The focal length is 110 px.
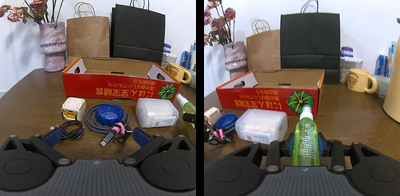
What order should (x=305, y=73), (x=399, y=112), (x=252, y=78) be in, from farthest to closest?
(x=252, y=78), (x=305, y=73), (x=399, y=112)

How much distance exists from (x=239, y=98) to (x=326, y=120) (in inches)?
9.27

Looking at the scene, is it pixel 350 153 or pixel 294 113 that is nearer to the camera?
pixel 350 153

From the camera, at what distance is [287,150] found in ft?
0.288

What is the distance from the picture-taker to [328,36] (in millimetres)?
404

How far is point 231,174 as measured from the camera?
0.040m

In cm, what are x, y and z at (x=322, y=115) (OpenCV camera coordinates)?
(4.7, 4.2, 26.1)

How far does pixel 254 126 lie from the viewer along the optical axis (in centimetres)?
17.0

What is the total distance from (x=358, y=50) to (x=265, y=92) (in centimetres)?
52.6

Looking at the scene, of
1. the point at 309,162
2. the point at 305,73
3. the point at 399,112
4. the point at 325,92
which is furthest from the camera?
the point at 305,73

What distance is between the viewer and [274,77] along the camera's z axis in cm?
48.0

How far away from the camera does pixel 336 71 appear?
46.0cm

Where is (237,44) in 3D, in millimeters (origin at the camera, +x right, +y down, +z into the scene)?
(-332, -283, 464)

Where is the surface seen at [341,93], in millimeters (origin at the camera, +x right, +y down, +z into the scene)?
(139, -16, 384)

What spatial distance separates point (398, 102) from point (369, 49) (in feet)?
1.386

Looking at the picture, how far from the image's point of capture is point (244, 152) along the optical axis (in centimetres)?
7.1

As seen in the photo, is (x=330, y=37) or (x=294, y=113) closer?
(x=294, y=113)

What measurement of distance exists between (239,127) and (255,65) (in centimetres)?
45.5

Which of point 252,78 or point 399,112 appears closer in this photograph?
point 399,112

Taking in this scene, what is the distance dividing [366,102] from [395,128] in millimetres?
138

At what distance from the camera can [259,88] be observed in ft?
0.812

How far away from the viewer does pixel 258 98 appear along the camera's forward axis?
262mm

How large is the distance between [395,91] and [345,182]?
11.38 inches
